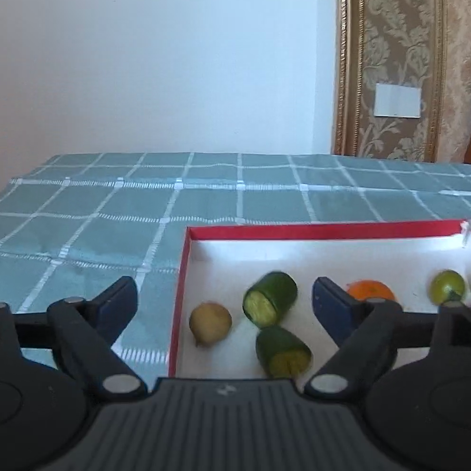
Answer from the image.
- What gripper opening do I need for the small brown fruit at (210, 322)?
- 2.8 cm
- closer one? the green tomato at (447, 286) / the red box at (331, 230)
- The green tomato
